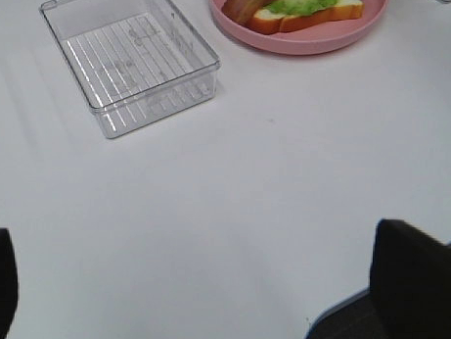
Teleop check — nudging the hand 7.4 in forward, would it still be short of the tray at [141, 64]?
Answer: Yes
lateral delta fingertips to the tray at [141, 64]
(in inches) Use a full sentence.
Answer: The side offset from the fingertips to the tray at [141, 64] works out to 1.9 in to the left.
